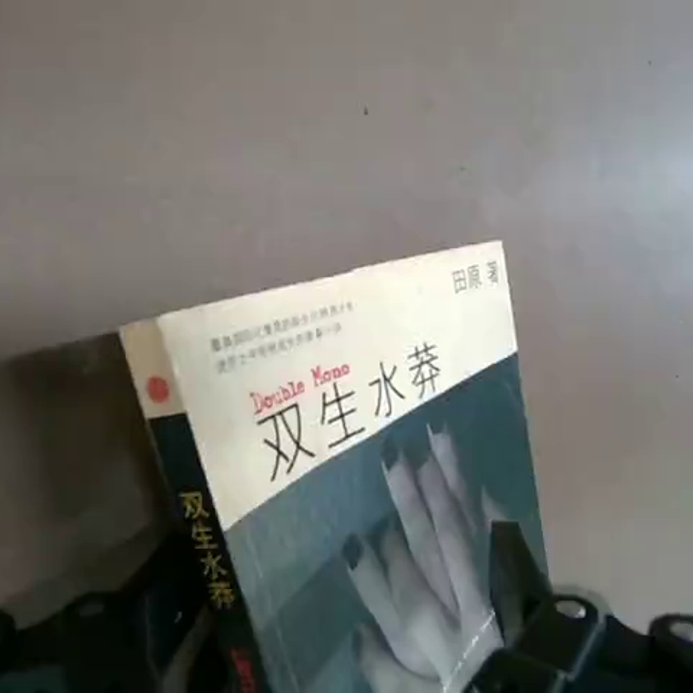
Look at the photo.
Is the book near column 337, row 419 within a radius of 6 cm around the gripper fingertips?
Yes

